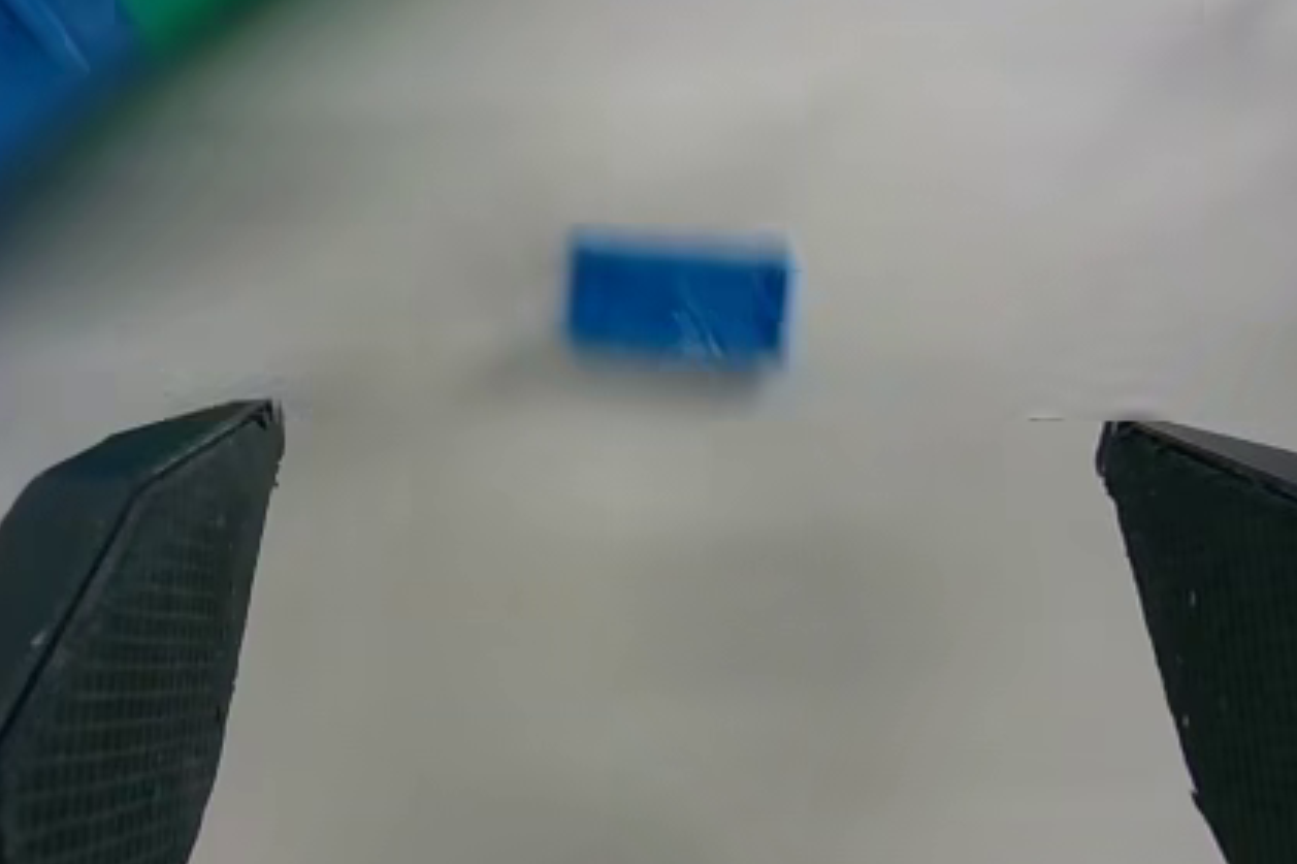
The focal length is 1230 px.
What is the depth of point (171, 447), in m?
0.084
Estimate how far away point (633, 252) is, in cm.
18.2
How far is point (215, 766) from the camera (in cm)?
8.5
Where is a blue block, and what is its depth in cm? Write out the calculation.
Location: (679, 301)
Endpoints: (564, 297), (790, 306)
Span in the image = sqrt((790 - 564)^2 + (306 - 297)^2) = 226 px
Physical span ≈ 3.3 cm
Distance from the camera = focal length * physical span / span in the image = 1230 * 3.3 / 226 = 18.0 cm
